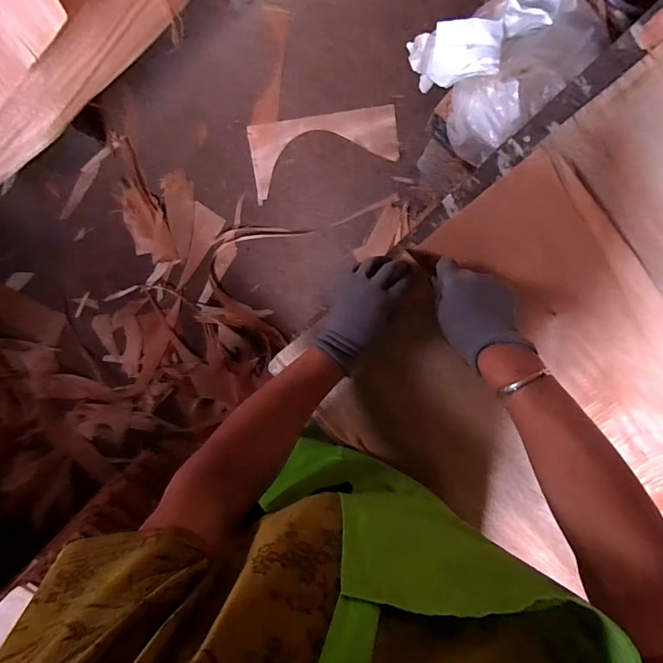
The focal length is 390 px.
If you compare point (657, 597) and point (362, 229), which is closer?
point (657, 597)

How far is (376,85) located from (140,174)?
31.03 inches

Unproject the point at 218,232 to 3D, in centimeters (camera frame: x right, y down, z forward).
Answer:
(-36.5, -32.2, 127.2)

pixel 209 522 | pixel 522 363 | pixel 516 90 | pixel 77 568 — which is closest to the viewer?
pixel 77 568

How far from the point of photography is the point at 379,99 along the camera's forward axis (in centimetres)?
120.5

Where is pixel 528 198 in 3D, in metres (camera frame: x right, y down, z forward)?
(0.251, -0.170, 0.487)

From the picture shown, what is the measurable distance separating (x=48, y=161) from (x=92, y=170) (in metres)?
0.116

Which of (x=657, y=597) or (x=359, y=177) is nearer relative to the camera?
(x=657, y=597)

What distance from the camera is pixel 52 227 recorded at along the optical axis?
1292 millimetres

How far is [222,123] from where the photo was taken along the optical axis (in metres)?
1.216

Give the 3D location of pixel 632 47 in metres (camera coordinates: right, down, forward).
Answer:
(0.360, -0.340, 0.450)

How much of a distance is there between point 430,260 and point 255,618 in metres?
0.392

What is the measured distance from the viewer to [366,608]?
0.230m

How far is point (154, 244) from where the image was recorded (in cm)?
127.6

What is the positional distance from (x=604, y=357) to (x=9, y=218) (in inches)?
64.44

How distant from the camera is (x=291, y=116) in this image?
1.197 m

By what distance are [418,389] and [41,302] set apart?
143.1 centimetres

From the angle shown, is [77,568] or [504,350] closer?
[77,568]

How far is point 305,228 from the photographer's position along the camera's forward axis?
1268 mm

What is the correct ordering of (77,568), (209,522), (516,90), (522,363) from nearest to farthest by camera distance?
(77,568)
(209,522)
(522,363)
(516,90)

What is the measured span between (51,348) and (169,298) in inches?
19.06

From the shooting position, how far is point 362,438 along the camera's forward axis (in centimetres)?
53.7

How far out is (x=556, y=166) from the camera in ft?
1.545
